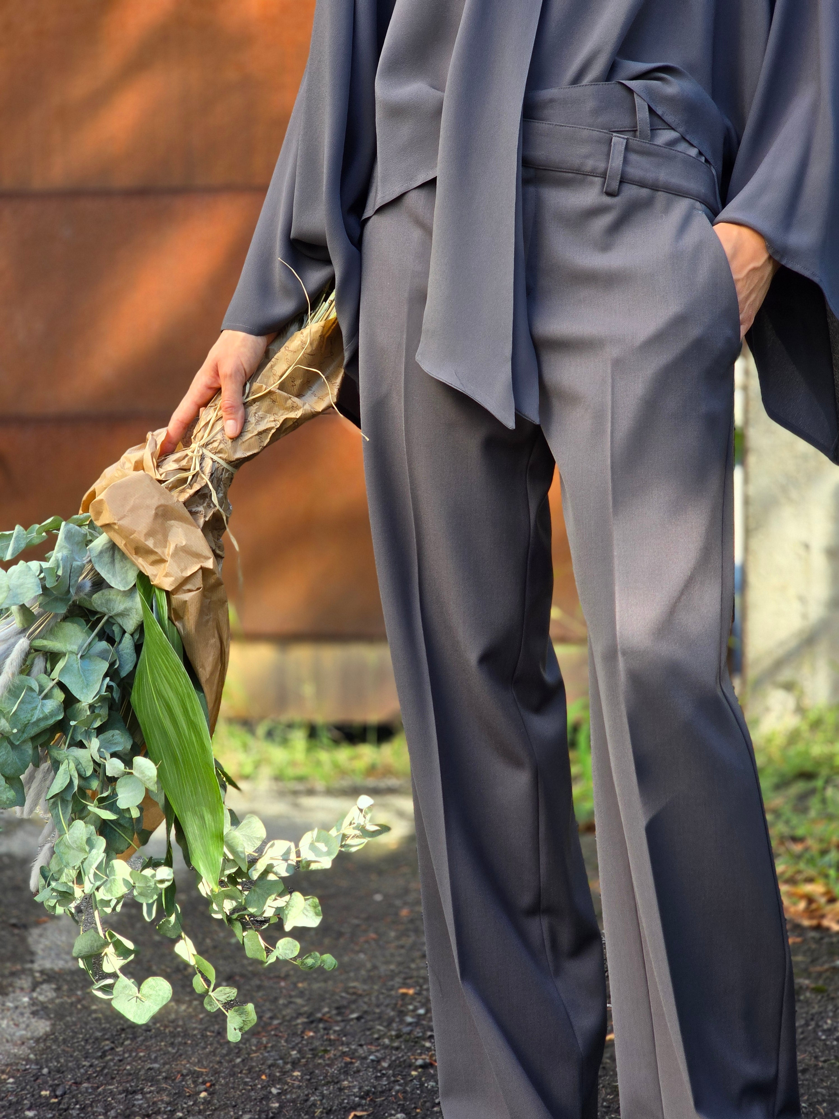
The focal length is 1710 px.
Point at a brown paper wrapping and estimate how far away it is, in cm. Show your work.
Location: (198, 488)
Endpoints: (161, 585), (329, 303)
Apparent size = √((329 − 161)² + (585 − 303)²) = 328 px
True size ≈ 35.2 cm
Depth = focal length × true size / apparent size = 1710 × 35.2 / 328 = 183.5 cm
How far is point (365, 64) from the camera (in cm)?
178.9
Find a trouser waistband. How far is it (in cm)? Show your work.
Location: (604, 147)
Endpoints: (526, 109), (718, 189)
Apparent size = √((718 − 526)² + (189 − 109)²) = 208 px
True size ≈ 20.1 cm
Depth = focal length × true size / apparent size = 1710 × 20.1 / 208 = 165.2 cm
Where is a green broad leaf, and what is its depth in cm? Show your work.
Location: (178, 745)
Endpoints: (138, 580), (216, 884)
Apparent size = √((216 − 138)² + (884 − 580)²) = 314 px
True size ≈ 32.3 cm
Depth = focal length × true size / apparent size = 1710 × 32.3 / 314 = 175.9 cm
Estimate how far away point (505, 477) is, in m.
1.742
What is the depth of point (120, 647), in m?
1.813
